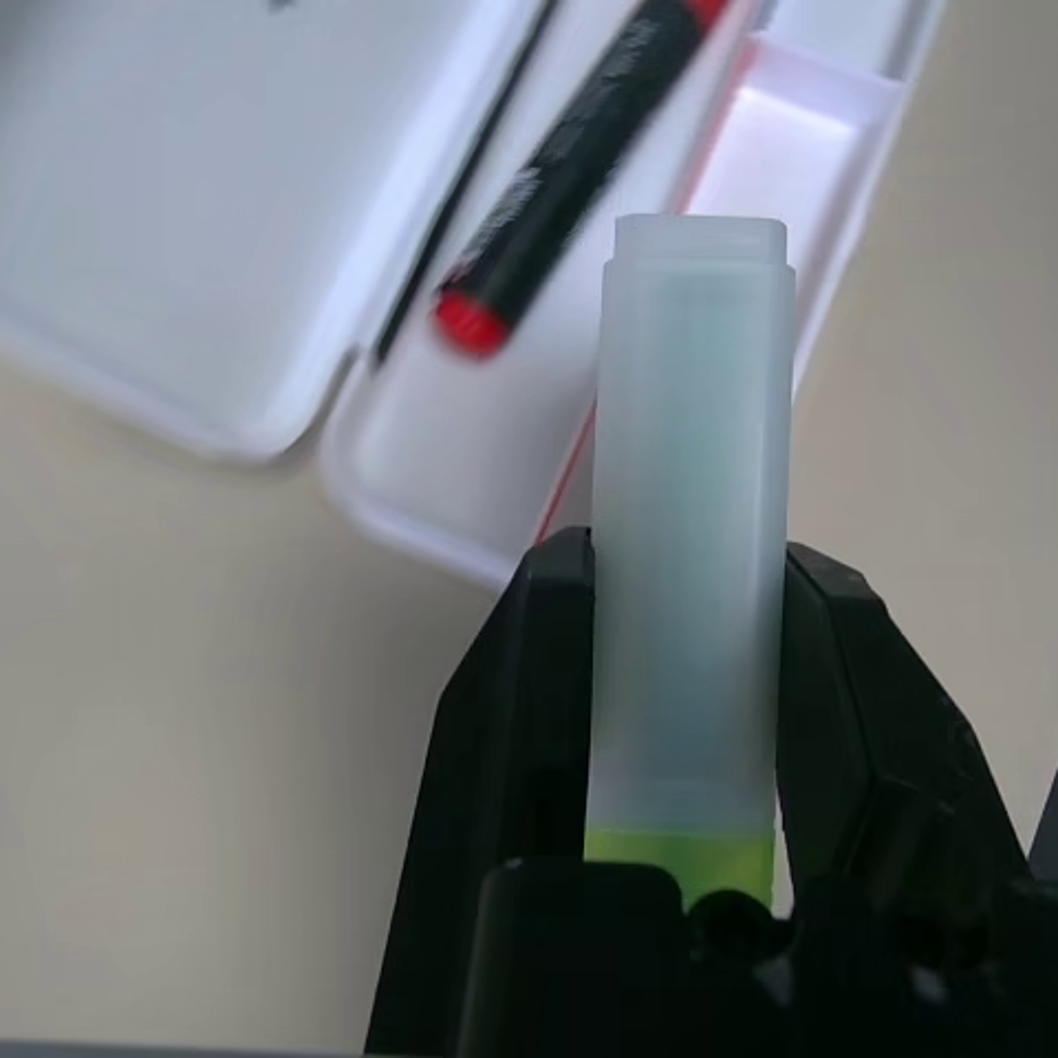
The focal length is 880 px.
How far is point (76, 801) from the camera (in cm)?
17.2
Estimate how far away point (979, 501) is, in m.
0.19
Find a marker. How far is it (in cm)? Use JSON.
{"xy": [519, 243], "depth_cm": 18.4}
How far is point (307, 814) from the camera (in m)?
0.17
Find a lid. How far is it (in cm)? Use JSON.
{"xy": [175, 197], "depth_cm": 14.2}
